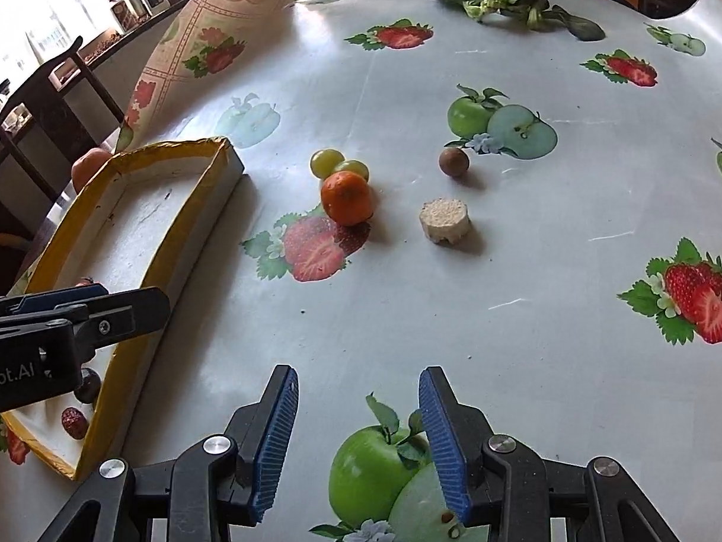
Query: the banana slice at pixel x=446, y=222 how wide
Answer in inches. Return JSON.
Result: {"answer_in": 1.1}
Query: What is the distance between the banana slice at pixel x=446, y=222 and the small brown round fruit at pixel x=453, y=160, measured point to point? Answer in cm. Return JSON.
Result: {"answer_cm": 5.7}
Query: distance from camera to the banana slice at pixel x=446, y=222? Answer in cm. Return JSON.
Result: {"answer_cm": 20.8}
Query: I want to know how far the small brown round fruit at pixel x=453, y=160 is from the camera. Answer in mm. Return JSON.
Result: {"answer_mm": 235}
